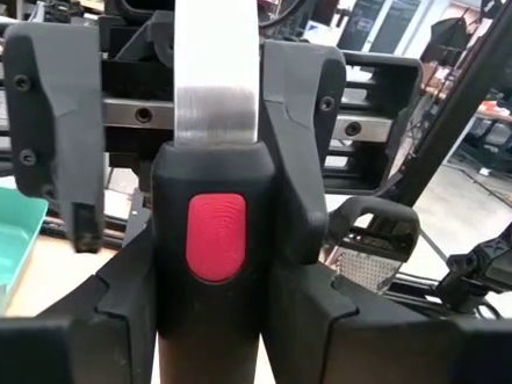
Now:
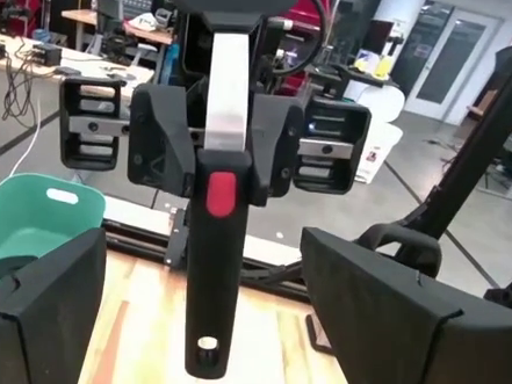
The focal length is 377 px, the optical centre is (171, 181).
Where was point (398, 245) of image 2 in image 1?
[370, 217]
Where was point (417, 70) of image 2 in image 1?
[360, 43]
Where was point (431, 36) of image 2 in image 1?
[371, 11]
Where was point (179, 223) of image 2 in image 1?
[138, 203]
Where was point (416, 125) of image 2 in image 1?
hidden
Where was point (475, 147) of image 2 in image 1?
[451, 110]
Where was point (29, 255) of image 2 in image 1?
out of view
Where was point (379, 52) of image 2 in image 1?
[327, 24]
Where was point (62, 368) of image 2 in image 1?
on the gripper
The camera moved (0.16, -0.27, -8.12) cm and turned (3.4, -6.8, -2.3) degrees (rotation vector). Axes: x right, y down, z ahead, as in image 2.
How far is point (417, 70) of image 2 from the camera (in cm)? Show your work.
Same point in image 1: (360, 43)
Lens distortion: small
Corrected for the turn = (360, 43) rotated by (-3.4, 6.8, 2.3) degrees = (421, 68)
Disparity in x = 421 − 417 = 4 px, too small to triangulate
Depth by eye ≈ 515.4 cm
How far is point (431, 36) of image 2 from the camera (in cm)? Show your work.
Same point in image 1: (371, 11)
Lens distortion: small
Corrected for the turn = (371, 11) rotated by (-3.4, 6.8, 2.3) degrees = (433, 35)
Disparity in x = 433 − 431 = 2 px, too small to triangulate
Depth by eye ≈ 496.0 cm
